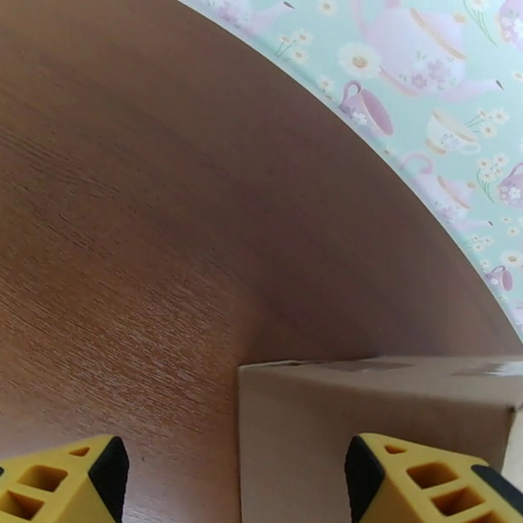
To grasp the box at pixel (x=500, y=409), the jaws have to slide right.
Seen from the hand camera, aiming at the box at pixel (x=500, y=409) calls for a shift up.
